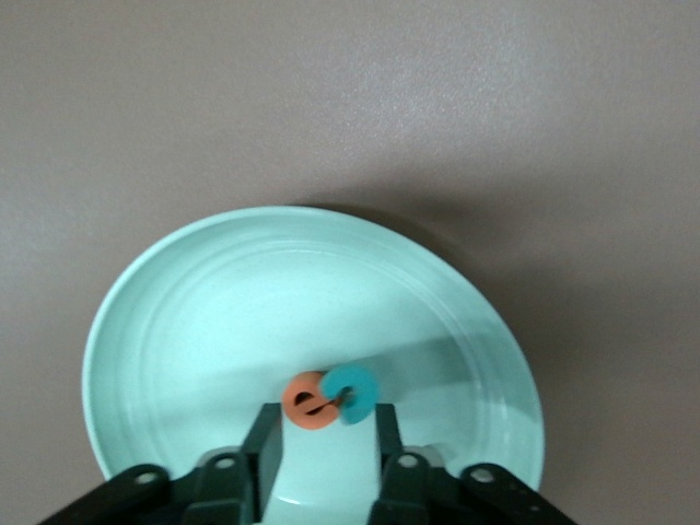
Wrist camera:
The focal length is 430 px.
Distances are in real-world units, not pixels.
Point (242,376) lies at a distance from point (388,497) of about 4.7 inches.
The distance between the lens and point (475,43) is 6.0 inches.
Between point (529,135) and point (242,376), the one more in the foreground is point (529,135).
In this image, the depth of point (585,302) is roughly 6.7 inches.
The distance from the camera to point (653,349) is 6.7 inches.
Point (653,349) lies at a distance from point (475,43) of about 5.5 inches.
Measured from the camera, point (231,340) is 7.6 inches away.
The camera sees point (388,497) at a depth of 3.7 inches.
